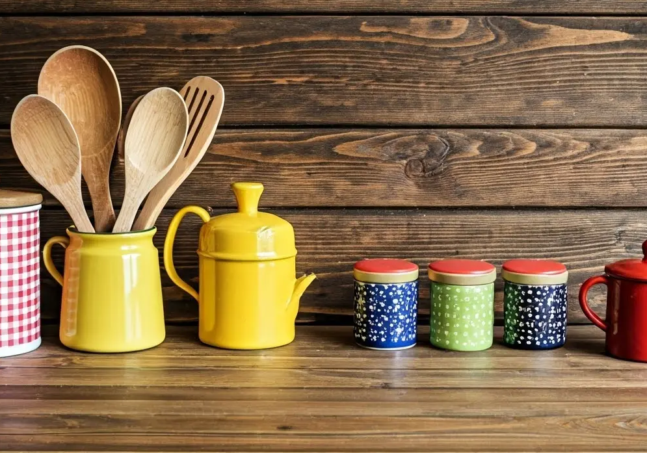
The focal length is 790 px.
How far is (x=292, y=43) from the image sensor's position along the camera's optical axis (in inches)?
43.1

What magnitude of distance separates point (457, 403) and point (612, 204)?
1.55ft

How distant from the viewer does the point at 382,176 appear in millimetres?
1119

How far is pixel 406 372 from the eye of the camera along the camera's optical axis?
3.01 ft

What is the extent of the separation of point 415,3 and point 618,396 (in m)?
0.58

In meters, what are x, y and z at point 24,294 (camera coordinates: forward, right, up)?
(0.97, -0.37, -0.08)

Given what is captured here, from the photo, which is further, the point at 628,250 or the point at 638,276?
the point at 628,250

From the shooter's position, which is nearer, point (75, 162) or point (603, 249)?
point (75, 162)

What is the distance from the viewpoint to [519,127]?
3.67 ft

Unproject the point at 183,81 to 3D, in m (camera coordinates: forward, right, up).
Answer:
(1.10, -0.20, 0.20)

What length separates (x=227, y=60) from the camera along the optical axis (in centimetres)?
109

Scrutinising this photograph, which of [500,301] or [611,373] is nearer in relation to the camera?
[611,373]

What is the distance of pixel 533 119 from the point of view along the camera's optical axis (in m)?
1.11

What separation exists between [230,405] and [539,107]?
0.61 m

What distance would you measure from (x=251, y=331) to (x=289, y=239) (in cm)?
12

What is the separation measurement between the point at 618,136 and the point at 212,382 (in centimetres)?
66

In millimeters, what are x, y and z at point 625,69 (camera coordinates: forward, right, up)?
(1107, 424, 221)

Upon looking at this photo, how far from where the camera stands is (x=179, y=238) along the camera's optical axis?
3.67 feet

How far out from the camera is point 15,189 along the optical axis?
1.10m

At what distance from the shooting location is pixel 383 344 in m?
1.01

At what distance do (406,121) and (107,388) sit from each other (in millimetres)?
543
